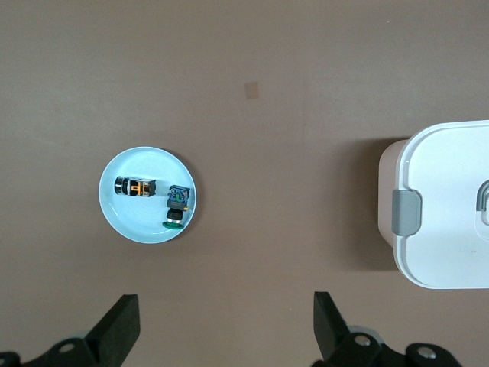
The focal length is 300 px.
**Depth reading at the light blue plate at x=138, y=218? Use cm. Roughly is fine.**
57

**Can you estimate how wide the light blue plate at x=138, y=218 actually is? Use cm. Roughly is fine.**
18

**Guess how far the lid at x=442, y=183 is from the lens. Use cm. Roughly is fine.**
40

